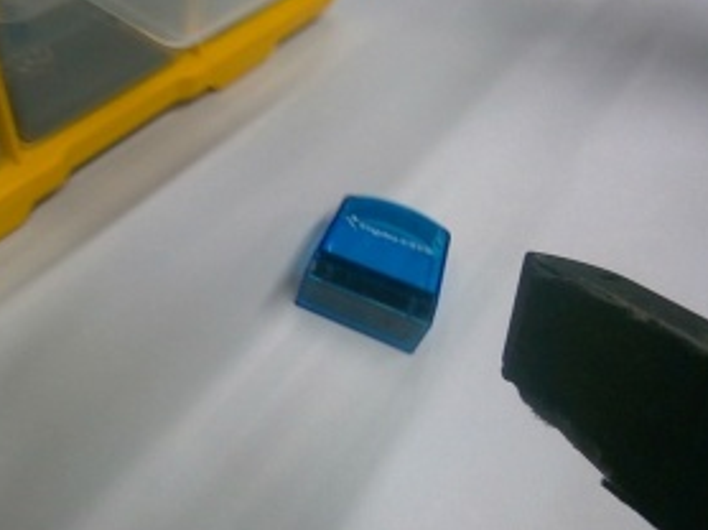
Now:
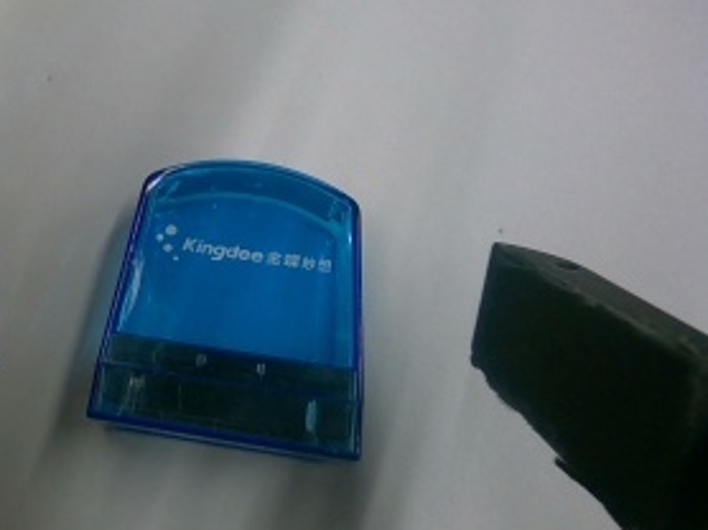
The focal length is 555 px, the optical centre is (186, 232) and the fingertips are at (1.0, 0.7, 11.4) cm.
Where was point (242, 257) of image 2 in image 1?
[388, 237]
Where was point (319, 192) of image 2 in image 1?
[433, 222]
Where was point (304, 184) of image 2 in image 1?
[426, 221]
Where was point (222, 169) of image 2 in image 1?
[384, 206]
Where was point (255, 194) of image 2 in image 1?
[397, 225]
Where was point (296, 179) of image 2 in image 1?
[422, 218]
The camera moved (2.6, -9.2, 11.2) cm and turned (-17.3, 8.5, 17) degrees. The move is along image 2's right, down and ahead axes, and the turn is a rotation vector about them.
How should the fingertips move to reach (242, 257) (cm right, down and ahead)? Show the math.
Same point in image 1: (388, 237)
Lens distortion: small
With the camera's turn undone = (388, 237) rotated by (17.3, -8.5, -17) degrees = (276, 21)
Shift in y = 21 − 257 = -236 px
Pixels from centre = 21 − 232 = -211 px
Depth = (focal length × move down − pixels from centre × move ahead) ÷ shift = (555 × (-9.2) − (-211) × 11.2) ÷ (-236) = (-5106 − (-2363.2)) ÷ (-236) = -2742.8 ÷ (-236) = 11.6 cm
Right of the camera = (x − centre x) × depth ÷ focal length = (242 − 186) × 11.6 ÷ 555 = 1.2 cm
Down from the camera = (y − centre y) × depth ÷ focal length = (257 − 232) × 11.6 ÷ 555 = 0.5 cm
From the fingertips = (right, down, depth) − fingertips = (1.2, 0.5, 11.6) − (1.0, 0.7, 11.4) = (0.2, -0.2, 0.2) cm
If I closed now, would that point be between the fingertips? yes
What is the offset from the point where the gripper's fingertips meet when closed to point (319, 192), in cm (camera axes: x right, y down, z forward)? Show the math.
Same point in image 1: (433, 222)
Lens distortion: small
With the camera's turn undone = (433, 222) rotated by (17.3, -8.5, -17) degrees = (315, -8)
Shift in y = -8 − 192 = -200 px
Pixels from centre = -8 − 232 = -240 px
Depth = (focal length × move down − pixels from centre × move ahead) ÷ shift = (555 × (-9.2) − (-240) × 11.2) ÷ (-200) = (-5106 − (-2688)) ÷ (-200) = -2418 ÷ (-200) = 12.1 cm
Right of the camera = (x − centre x) × depth ÷ focal length = (319 − 186) × 12.1 ÷ 555 = 2.9 cm
Down from the camera = (y − centre y) × depth ÷ focal length = (192 − 232) × 12.1 ÷ 555 = -0.9 cm
From the fingertips = (right, down, depth) − fingertips = (2.9, -0.9, 12.1) − (1.0, 0.7, 11.4) = (1.9, -1.6, 0.7) cm
If I closed now, would that point be between the fingertips? maybe
